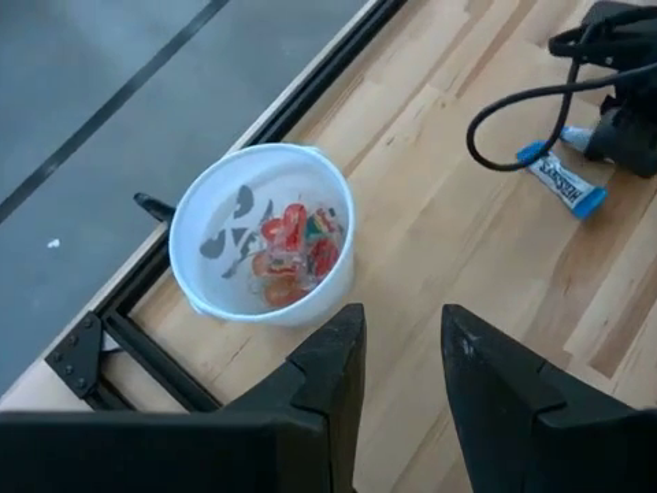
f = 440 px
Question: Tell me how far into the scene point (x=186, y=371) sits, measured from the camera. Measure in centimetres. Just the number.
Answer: 43.5

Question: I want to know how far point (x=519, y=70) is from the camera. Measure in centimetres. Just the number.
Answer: 48.6

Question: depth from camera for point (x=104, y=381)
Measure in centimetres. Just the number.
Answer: 43.7

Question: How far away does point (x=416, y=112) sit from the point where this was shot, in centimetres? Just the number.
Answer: 49.3

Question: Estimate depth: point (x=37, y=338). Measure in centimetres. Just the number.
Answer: 149.8

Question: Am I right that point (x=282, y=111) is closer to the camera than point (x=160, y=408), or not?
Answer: no

